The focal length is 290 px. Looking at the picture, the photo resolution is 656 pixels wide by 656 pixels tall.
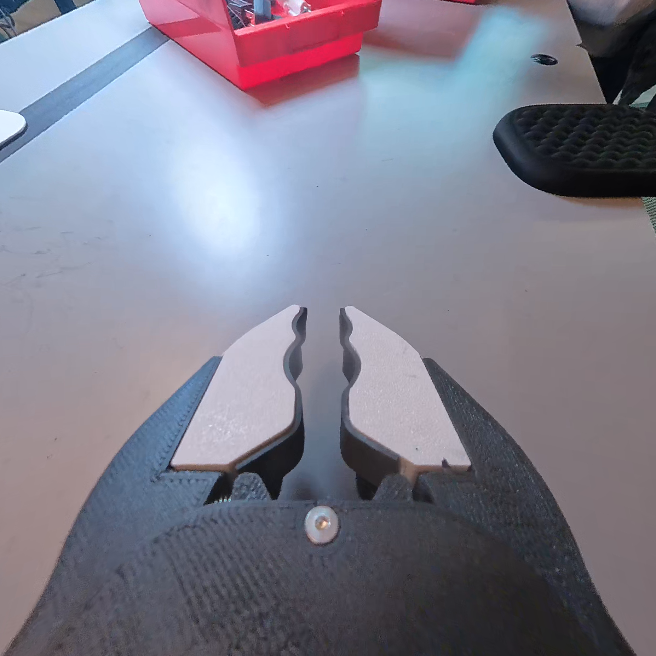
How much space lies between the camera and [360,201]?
9.75 inches

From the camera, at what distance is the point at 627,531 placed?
138 millimetres

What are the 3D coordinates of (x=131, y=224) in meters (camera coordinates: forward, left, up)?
(0.223, 0.154, 0.082)

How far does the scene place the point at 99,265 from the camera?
201 millimetres

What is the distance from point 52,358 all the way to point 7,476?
0.204 feet

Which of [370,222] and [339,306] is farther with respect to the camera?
[370,222]

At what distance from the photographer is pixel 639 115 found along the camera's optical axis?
0.297 metres

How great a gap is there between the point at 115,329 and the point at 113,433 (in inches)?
2.56

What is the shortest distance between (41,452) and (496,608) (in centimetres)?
20.0

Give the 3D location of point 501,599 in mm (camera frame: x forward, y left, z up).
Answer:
(42, -25, -40)

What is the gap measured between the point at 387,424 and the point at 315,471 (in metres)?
0.090

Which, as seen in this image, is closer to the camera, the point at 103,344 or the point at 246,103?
the point at 103,344

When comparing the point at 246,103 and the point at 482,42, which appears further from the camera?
the point at 482,42

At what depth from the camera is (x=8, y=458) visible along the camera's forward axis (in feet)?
0.460

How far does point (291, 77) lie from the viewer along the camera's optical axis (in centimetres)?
35.4

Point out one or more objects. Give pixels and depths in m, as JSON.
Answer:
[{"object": "bare grey table", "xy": [131, 247], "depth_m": 0.211}]

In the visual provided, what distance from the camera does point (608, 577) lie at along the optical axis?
5.08 inches

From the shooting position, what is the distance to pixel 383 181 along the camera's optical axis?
0.859 feet
